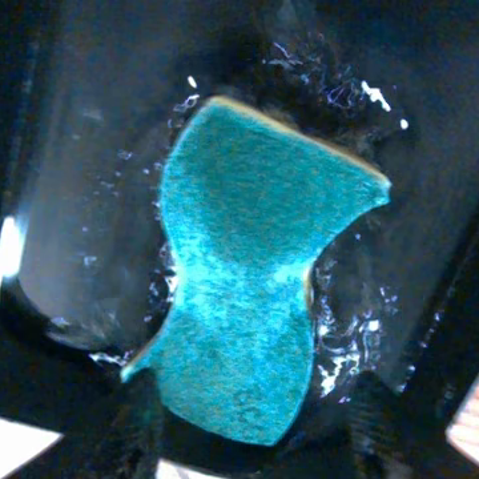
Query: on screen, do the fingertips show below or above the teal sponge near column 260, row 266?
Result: below
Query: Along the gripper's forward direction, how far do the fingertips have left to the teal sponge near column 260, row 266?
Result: 52 millimetres
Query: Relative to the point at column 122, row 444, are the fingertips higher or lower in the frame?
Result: higher
